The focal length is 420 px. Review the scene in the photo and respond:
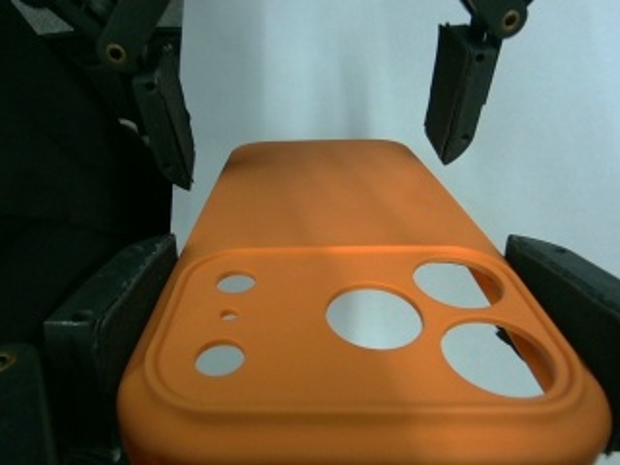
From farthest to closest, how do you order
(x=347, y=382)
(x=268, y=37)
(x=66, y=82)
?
(x=66, y=82) → (x=268, y=37) → (x=347, y=382)

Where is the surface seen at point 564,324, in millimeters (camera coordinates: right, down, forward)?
(46, 17, 77)

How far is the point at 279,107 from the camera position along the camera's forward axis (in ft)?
0.77

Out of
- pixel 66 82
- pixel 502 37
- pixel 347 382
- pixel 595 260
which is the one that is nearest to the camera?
pixel 347 382

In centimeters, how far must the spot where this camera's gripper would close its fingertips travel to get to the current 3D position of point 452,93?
7.0

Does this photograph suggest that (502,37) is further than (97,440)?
Yes

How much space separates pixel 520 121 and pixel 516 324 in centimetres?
19.8

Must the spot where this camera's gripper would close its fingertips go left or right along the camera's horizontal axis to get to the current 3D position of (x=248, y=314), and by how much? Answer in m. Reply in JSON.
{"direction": "left", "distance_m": 0.017}

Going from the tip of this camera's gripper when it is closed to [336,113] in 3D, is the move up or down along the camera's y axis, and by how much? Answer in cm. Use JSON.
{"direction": "up", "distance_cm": 7.3}

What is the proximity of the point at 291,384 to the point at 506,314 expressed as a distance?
0.133ft

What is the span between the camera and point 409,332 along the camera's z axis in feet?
0.69

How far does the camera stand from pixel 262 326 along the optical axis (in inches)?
2.78

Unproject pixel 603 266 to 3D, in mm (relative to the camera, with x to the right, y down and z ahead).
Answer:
(151, 17, 219)

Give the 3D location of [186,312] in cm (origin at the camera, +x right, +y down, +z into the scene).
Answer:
(-2.2, 1.4, 7.4)

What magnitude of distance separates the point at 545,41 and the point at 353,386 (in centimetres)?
26.5

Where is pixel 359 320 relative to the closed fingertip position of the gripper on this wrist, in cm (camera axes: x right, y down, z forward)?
(1.8, 3.7, 9.7)

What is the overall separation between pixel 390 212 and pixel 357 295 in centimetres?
11.4

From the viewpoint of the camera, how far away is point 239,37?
0.798 feet

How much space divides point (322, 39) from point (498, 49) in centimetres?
14.1

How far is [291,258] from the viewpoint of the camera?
0.09 meters

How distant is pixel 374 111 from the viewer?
235mm

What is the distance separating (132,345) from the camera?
70 mm

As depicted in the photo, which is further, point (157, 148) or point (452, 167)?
point (452, 167)

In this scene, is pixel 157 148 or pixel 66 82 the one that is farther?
pixel 66 82

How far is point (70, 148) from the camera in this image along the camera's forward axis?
0.830 ft

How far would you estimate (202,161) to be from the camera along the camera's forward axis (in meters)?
0.23

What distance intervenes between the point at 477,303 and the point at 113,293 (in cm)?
18.8
